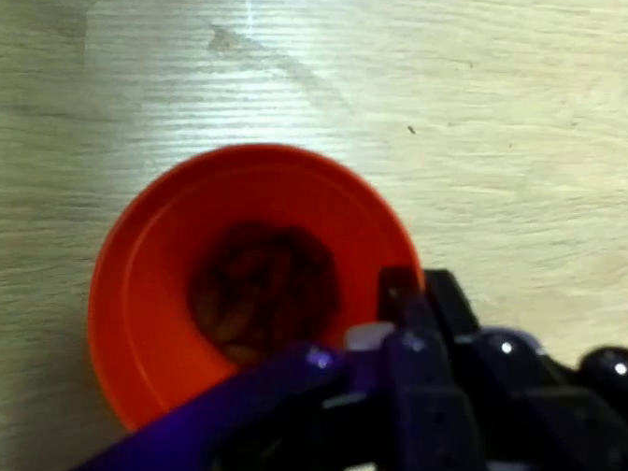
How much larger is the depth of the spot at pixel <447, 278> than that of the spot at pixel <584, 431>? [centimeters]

6.7 centimetres

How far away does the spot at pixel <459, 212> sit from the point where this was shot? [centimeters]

31.8 centimetres

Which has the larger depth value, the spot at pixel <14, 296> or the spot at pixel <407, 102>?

The spot at pixel <407, 102>

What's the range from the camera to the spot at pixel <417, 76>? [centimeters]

32.1 centimetres

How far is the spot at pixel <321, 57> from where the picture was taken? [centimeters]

30.9 centimetres

